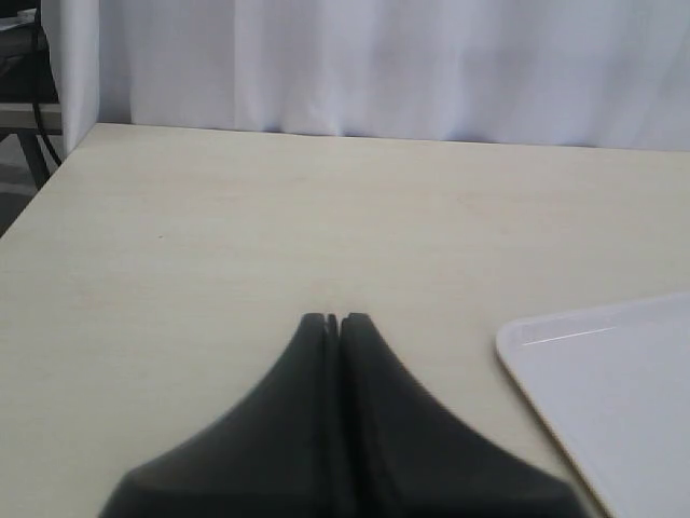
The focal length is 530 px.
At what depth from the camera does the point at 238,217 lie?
0.506 m

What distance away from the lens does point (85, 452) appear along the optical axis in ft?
0.974

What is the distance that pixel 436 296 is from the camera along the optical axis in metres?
0.423

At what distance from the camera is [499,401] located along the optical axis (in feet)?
1.104

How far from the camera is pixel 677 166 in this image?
657 millimetres

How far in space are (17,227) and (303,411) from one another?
1.602ft

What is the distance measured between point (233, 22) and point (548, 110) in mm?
395

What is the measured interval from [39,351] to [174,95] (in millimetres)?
383

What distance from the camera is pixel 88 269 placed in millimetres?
433

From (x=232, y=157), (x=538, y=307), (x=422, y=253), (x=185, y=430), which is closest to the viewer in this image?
(x=185, y=430)

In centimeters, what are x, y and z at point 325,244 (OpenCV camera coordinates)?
(-1.6, 0.8, 47.5)

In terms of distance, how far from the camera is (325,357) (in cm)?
9.6

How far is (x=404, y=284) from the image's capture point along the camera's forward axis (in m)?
0.433

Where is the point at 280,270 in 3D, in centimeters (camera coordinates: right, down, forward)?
(-5.2, 2.9, 44.2)

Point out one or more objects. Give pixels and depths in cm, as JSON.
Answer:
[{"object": "dark frame leg", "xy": [32, 141], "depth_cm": 69.8}]

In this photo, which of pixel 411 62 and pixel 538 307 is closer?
pixel 538 307

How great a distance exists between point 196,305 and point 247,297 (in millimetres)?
38

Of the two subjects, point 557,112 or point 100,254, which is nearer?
point 100,254
